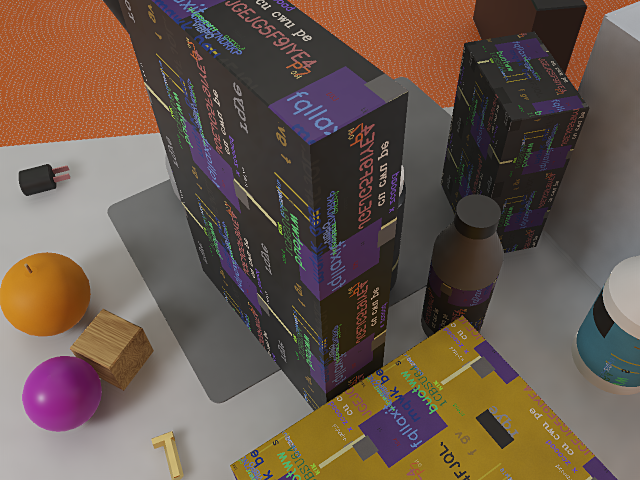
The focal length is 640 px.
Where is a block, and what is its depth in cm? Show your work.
Position in the image: (113, 348)
Edges: (87, 327), (140, 367)
Apparent size = √((140 − 87)² + (367 − 327)²) = 66 px
True size ≈ 5.5 cm
Depth = focal length × true size ÷ apparent size = 640 × 5.5 ÷ 66 = 53.3 cm
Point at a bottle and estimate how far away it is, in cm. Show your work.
Position in the image: (464, 266)
Edges: (431, 261), (498, 273)
Apparent size = √((498 − 431)² + (273 − 261)²) = 68 px
True size ≈ 4.8 cm
Depth = focal length × true size ÷ apparent size = 640 × 4.8 ÷ 68 = 45.2 cm
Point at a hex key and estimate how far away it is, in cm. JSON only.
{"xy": [170, 453], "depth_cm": 48.5}
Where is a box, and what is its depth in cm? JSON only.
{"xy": [281, 174], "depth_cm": 30.0}
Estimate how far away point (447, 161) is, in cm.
61.5
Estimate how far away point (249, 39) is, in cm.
30.1
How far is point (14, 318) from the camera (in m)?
0.519
